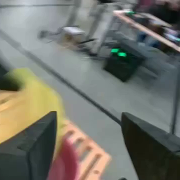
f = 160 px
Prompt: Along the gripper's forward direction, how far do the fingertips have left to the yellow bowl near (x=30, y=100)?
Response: Around 0.080 metres.

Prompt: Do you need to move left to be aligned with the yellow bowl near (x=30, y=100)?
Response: Yes.

